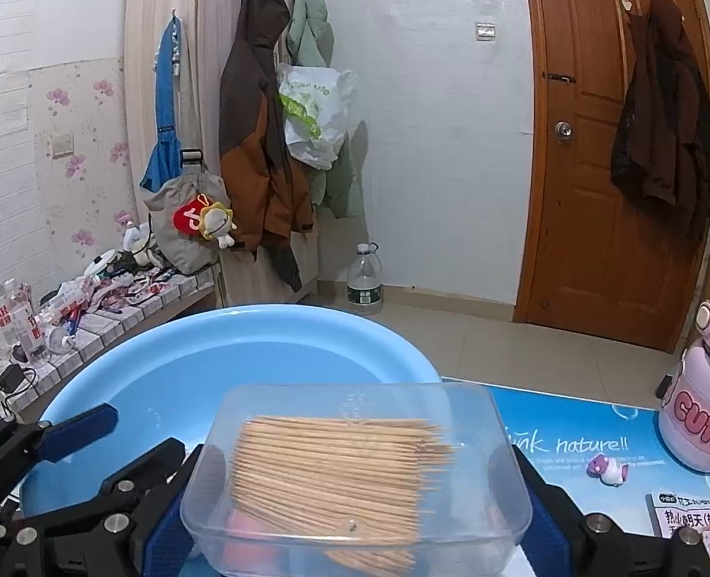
Q: How far from the camera would you say the point at (272, 466) is (feet)? Format: JSON
A: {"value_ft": 0.3}
Q: How far from the camera would you say the point at (513, 277) is (feet)? Format: JSON
A: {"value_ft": 5.0}
Q: How far from the camera would you say the point at (559, 288) is (feet)? Format: JSON
A: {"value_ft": 4.6}
Q: How far from the camera would you say the point at (365, 111) is (feet)? Format: JSON
A: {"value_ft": 4.8}
